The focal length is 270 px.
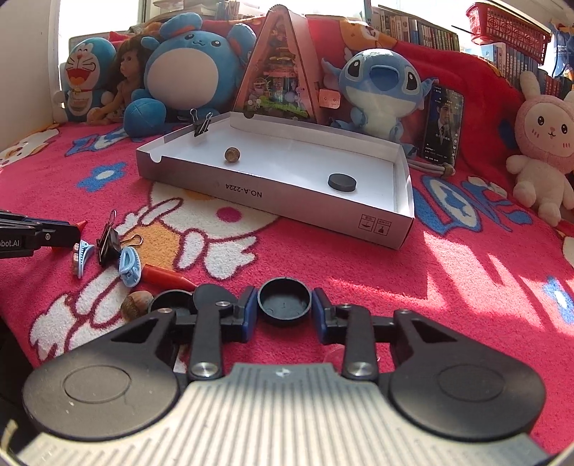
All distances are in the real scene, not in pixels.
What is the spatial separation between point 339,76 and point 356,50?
0.100 metres

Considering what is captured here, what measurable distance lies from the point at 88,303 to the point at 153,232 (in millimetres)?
86

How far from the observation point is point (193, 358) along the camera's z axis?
0.061m

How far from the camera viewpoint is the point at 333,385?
5.1 cm

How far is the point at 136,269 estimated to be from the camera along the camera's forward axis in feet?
0.530

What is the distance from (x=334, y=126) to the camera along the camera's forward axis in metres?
0.425

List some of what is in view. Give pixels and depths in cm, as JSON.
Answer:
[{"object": "red crayon", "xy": [165, 276], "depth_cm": 16.3}, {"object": "blue hair clip", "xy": [128, 267], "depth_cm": 15.6}, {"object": "binder clip", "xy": [107, 240], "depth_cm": 17.6}, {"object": "round black cap", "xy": [284, 303], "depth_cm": 14.9}, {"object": "white box", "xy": [287, 204], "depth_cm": 23.5}, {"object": "nut", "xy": [134, 304], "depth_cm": 13.5}]

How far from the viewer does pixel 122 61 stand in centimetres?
44.1

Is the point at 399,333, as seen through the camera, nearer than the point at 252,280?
Yes

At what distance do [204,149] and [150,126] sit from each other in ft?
0.447

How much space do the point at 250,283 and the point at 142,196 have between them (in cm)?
16.4

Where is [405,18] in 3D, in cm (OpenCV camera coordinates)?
(26.6, -46.3, 40.7)

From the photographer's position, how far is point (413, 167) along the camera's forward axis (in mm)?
388

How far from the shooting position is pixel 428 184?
338mm

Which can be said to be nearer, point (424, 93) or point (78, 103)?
point (424, 93)

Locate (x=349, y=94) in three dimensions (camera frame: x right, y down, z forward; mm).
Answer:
(111, -229, 407)

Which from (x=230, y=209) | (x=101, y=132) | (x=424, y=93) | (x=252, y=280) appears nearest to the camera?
(x=252, y=280)

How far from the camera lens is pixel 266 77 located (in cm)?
44.0
